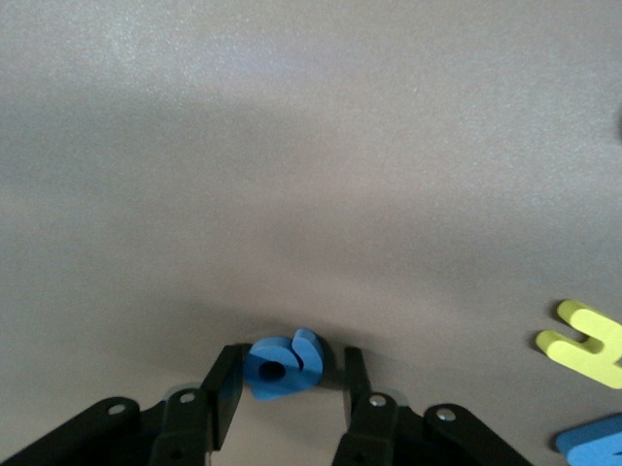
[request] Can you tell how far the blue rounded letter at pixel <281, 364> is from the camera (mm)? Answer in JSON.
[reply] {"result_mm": 156}
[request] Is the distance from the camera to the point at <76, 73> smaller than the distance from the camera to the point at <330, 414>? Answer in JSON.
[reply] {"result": true}
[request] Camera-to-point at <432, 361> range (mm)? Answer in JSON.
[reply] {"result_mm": 151}
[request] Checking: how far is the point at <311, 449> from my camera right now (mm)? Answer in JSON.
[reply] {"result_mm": 167}
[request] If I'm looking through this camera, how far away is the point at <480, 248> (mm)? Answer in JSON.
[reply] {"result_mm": 138}
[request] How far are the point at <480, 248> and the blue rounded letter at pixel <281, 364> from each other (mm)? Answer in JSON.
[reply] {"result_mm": 91}
